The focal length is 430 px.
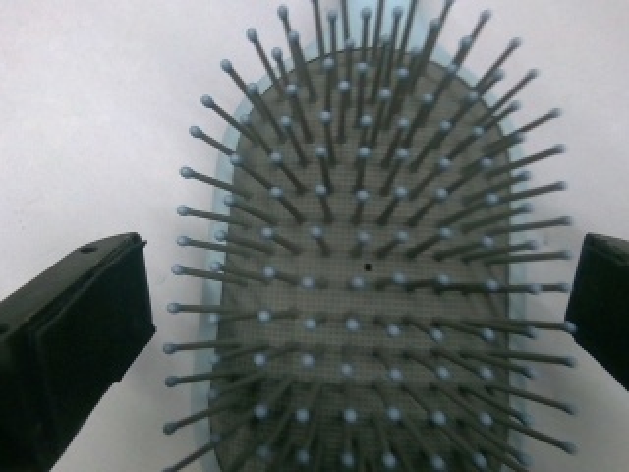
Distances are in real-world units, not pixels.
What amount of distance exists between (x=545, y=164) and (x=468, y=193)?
0.129ft

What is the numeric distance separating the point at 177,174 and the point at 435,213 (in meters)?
0.07

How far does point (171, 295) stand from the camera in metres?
0.11

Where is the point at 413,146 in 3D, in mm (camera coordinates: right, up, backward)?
(20, 18, -88)

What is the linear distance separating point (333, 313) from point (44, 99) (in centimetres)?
10.1

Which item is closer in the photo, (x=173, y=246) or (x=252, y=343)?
(x=252, y=343)

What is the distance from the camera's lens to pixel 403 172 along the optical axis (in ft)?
0.29

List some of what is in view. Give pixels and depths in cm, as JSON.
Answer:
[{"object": "brush", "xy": [368, 286], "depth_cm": 8.5}]

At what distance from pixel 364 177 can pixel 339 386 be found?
0.04 m

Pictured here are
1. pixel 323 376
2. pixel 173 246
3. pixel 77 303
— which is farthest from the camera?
pixel 173 246

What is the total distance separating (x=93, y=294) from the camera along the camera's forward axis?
6.6 cm

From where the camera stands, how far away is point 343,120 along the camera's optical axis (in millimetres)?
87

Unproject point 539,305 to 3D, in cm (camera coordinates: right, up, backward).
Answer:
(5.6, -1.7, -10.5)

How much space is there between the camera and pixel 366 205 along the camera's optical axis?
87 mm

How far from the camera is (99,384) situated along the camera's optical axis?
2.68 inches

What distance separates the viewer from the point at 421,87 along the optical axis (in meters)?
0.09

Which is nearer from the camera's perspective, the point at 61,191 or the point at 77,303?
the point at 77,303

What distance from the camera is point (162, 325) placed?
10.8cm
